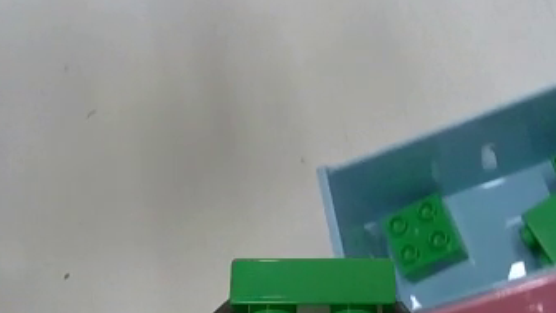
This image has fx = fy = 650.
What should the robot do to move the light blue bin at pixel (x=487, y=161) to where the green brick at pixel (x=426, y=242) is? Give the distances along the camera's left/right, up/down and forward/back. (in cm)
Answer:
left 2.8, down 3.9, forward 0.7
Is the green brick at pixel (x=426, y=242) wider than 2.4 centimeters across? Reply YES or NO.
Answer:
YES
